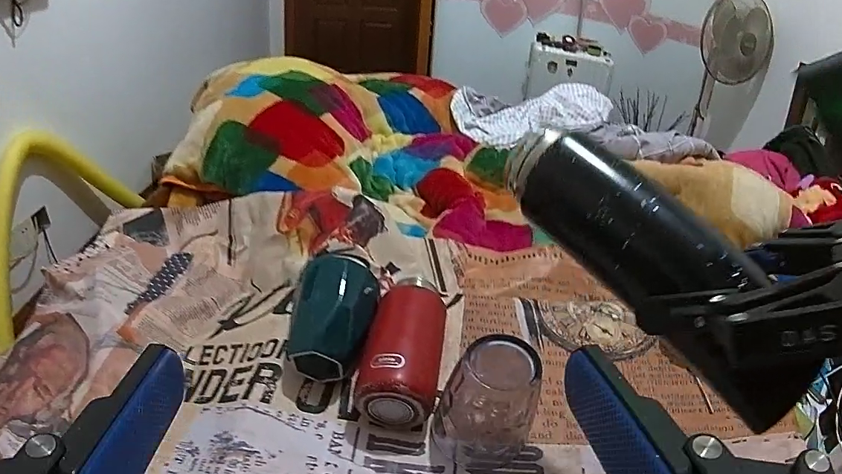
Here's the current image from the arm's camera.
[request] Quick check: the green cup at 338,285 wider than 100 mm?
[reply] No
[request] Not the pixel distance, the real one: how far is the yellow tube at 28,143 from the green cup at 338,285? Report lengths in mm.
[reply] 1108
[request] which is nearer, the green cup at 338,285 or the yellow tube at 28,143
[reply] green cup
